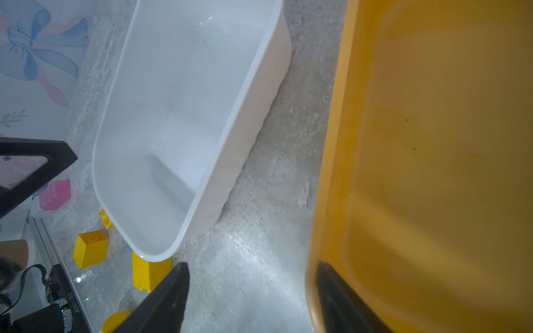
Which side of the frame should the arm head for if it wants to avoid the yellow brick @ (91, 242): right or left?
=> right
To tow the yellow tub @ (422, 227) toward the nearer side edge of the picture, do you pull it right?
=> yes
